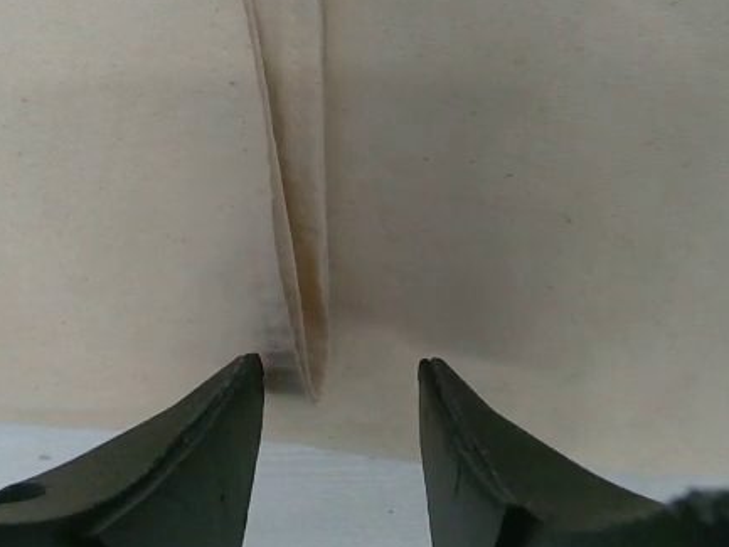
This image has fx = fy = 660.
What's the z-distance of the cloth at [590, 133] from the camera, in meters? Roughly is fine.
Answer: The cloth at [590, 133] sits about 0.13 m away.
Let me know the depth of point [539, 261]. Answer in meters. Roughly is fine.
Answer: 0.14 m from the camera.
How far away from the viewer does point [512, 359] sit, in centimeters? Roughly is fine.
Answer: 15 cm or so.
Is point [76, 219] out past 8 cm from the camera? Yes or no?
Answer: Yes.
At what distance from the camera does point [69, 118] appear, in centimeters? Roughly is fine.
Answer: Approximately 14 cm.
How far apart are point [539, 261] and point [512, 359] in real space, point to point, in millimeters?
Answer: Roughly 26 mm.
